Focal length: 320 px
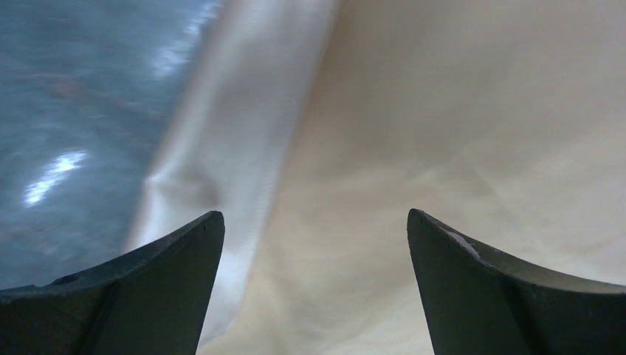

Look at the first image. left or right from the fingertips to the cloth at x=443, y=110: right
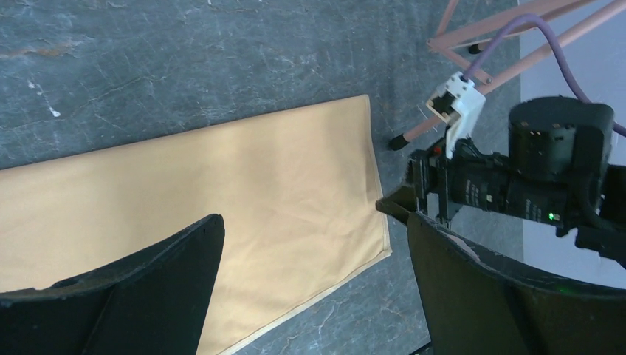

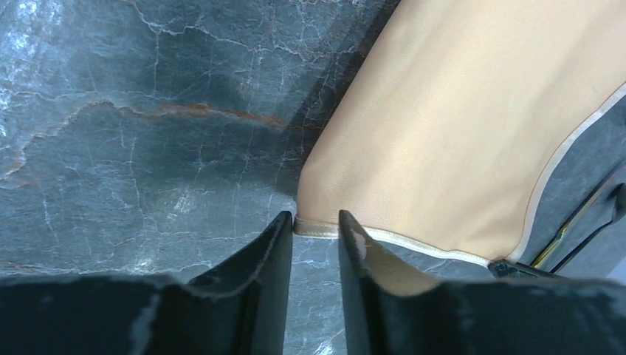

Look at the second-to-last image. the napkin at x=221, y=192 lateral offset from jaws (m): 0.10 left
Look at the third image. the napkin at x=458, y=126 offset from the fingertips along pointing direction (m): 0.07
